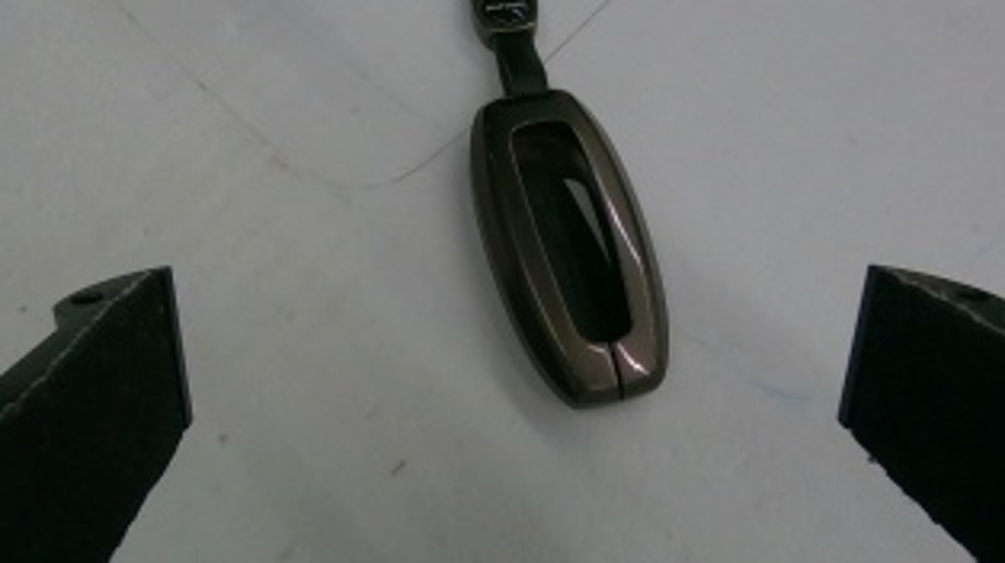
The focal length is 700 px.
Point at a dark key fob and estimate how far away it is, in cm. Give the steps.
Location: (558, 212)
Opposite edges: (473, 200), (612, 150)
Span in pixels = sqrt((612 - 473)^2 + (200 - 150)^2) = 148 px
Actual span: about 3.8 cm
Distance from the camera = focal length * actual span / span in pixels = 700 * 3.8 / 148 = 18.0 cm
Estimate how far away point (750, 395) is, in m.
0.17
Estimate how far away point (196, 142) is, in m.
0.21
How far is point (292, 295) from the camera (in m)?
0.19
